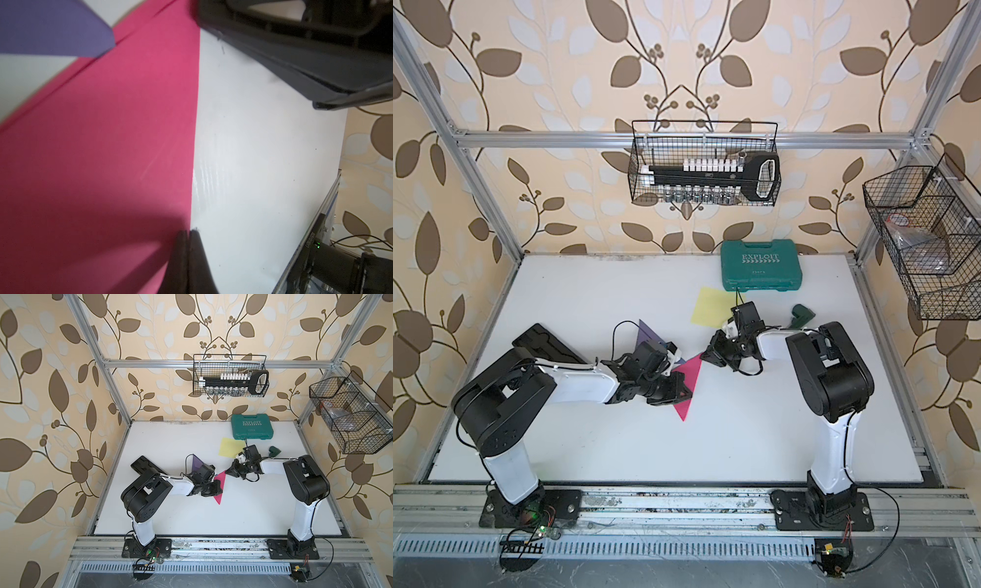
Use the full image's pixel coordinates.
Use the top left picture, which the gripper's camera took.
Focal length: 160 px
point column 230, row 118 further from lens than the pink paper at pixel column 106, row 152 yes
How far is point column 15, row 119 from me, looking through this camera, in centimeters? about 4.7 cm
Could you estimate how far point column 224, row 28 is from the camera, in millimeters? about 76 mm
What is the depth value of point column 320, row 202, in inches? about 14.9 in
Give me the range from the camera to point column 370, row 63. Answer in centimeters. about 6.5 cm
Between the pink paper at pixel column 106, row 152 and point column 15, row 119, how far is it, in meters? about 0.027 m
